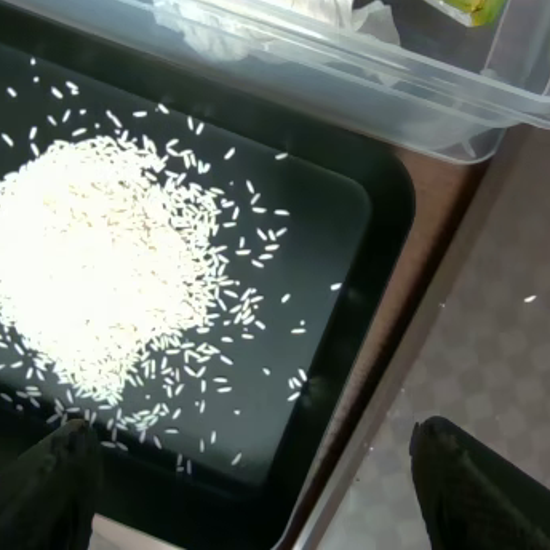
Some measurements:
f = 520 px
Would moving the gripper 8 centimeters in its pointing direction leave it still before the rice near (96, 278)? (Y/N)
Y
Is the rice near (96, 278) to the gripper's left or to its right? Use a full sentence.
To line up with the rice near (96, 278), the gripper must shift left.
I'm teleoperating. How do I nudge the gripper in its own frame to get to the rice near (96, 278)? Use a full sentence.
The TCP reaches the rice near (96, 278) after a tool-frame translation of 7.5 centimeters left, 4.5 centimeters down and 15.2 centimeters forward.
